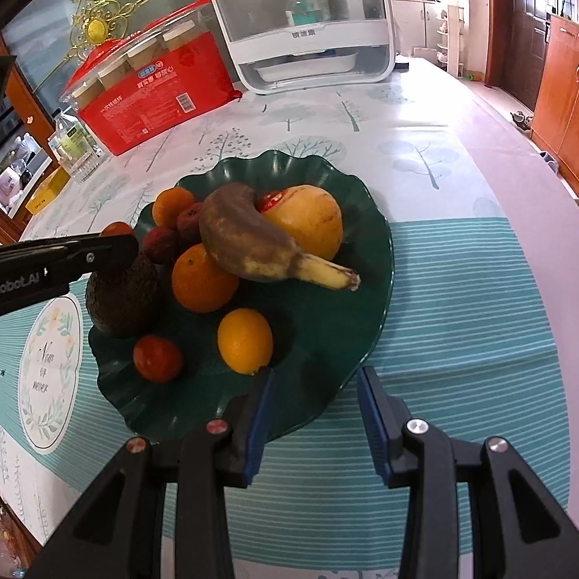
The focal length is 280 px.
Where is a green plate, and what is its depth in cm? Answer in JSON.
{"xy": [326, 332], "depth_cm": 15.1}
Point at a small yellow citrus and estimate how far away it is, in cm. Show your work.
Pixel: (245, 342)
Edges: (245, 308), (245, 374)
Size in the image = 374 - 308 = 66 px
Real size ≈ 3.6 cm
Distance = focal length × real size / size in the image = 280 × 3.6 / 66 = 15.3 cm
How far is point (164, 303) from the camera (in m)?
0.19
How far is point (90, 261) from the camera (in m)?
0.11
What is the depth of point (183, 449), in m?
0.06
